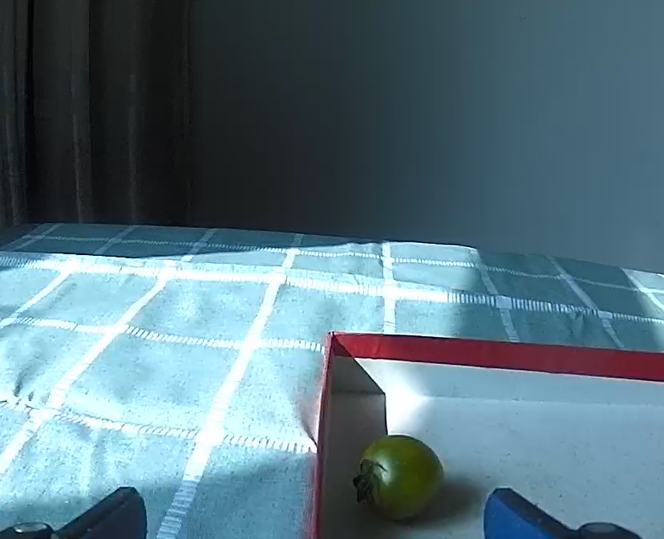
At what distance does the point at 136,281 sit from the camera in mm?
467

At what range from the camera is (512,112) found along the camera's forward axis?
108.2cm

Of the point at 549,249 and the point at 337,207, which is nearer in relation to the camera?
the point at 549,249

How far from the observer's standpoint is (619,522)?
231mm

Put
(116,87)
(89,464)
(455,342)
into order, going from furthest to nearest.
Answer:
(116,87) → (455,342) → (89,464)

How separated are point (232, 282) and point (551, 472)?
29.3 centimetres

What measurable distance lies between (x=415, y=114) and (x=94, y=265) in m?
0.81

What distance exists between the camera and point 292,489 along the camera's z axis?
0.25 meters

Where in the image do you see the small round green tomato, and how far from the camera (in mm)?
(402,477), 222 mm

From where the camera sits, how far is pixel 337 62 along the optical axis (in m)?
1.16

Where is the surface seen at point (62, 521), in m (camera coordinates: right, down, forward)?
(-0.112, 0.101, 0.213)

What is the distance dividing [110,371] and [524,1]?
1017mm

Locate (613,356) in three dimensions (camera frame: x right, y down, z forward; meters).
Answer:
(0.168, 0.048, 0.327)

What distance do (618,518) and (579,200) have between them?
0.95m

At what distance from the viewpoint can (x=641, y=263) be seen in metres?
1.07

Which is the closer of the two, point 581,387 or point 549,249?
point 581,387

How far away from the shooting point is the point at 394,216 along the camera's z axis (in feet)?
3.98

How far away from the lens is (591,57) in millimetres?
1000
